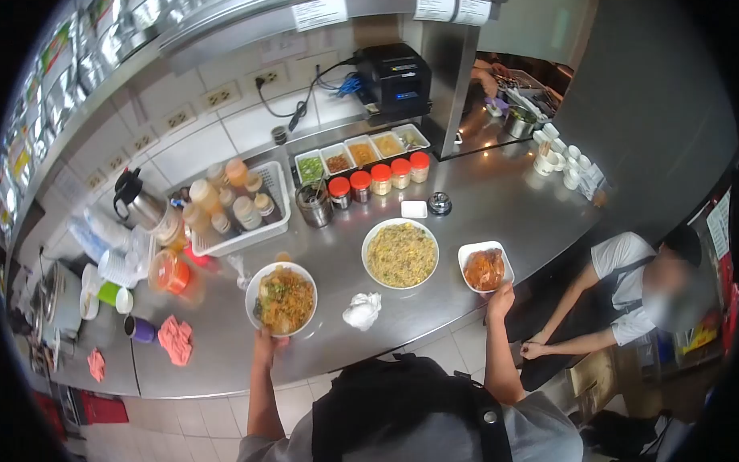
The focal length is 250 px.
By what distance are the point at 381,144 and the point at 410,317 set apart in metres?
0.587

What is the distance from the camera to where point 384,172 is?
757mm

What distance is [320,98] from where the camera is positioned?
2.321ft

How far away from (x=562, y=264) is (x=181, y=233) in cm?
171.5

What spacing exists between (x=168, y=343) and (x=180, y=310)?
0.534 ft

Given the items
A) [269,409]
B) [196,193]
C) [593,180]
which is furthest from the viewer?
[593,180]

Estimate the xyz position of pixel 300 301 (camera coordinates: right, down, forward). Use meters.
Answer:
(-0.175, 0.179, 0.594)

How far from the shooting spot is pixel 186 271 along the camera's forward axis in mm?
701

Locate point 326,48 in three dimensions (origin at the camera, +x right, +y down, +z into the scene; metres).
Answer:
(-0.122, -0.511, 0.543)

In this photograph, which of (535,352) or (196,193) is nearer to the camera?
(196,193)

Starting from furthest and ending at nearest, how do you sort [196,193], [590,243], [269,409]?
[590,243]
[196,193]
[269,409]

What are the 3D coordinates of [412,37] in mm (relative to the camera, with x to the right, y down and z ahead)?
(136, -622, 602)

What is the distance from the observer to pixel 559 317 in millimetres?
798

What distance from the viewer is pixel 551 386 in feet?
4.040

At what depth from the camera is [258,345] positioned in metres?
0.490

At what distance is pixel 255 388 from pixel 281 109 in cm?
74.1

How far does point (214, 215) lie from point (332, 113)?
1.662ft

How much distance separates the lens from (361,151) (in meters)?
0.831

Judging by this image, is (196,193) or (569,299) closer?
(196,193)

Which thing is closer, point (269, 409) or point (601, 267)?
point (269, 409)

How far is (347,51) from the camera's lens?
0.584 meters

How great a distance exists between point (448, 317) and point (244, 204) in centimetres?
63.7

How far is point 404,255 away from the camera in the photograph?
2.031 ft
